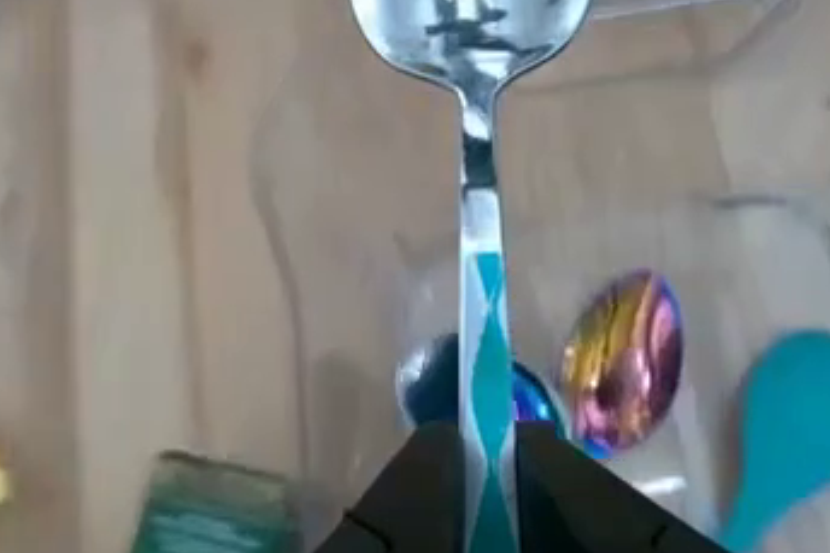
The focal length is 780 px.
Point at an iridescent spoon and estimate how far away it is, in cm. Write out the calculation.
Pixel: (623, 358)
Opposite edges: (622, 276), (622, 450)
Size in pixels = 450 - 276 = 174 px
True size ≈ 5.2 cm
Distance from the camera = focal length * true size / size in pixels = 780 * 5.2 / 174 = 23.3 cm
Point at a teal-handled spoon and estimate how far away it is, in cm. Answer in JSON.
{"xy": [471, 25], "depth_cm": 11.0}
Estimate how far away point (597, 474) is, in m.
0.09
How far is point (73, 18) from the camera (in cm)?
32.0
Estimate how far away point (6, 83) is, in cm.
31.8
